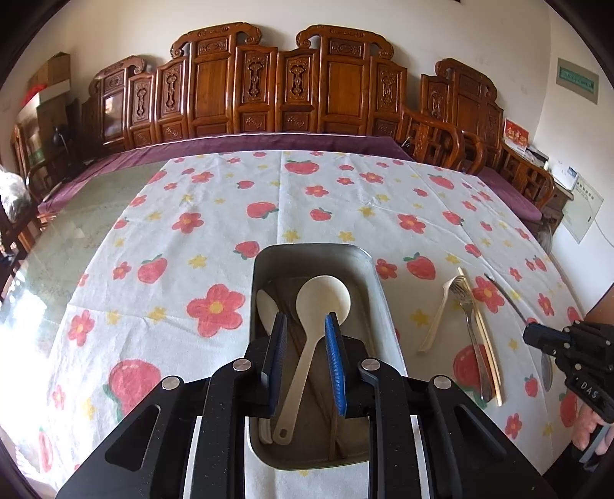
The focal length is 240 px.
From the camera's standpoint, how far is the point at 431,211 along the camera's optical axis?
422 millimetres

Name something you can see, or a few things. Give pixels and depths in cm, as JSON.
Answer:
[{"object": "cream ladle", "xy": [320, 307], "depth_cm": 23.3}, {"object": "white spoon", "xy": [264, 307], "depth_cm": 22.4}, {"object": "bin", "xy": [378, 284], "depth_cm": 21.9}]

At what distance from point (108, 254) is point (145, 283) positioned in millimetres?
127

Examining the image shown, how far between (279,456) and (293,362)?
0.093m

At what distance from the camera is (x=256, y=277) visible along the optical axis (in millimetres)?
228

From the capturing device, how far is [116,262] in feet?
0.921

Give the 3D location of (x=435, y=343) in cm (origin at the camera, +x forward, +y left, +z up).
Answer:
(23.0, -14.7, -9.4)

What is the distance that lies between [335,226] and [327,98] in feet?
3.304

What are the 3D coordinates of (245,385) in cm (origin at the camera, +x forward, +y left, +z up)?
(7.2, 2.1, -4.3)

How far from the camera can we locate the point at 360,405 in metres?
0.065

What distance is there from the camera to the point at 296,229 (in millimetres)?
350

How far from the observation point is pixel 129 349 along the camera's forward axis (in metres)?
0.197

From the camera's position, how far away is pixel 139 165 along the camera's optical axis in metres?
0.544

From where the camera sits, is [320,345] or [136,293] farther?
[136,293]

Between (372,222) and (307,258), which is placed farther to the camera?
(372,222)

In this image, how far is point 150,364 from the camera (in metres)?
0.191

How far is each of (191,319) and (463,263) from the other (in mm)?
399

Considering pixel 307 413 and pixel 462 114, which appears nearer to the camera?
pixel 307 413
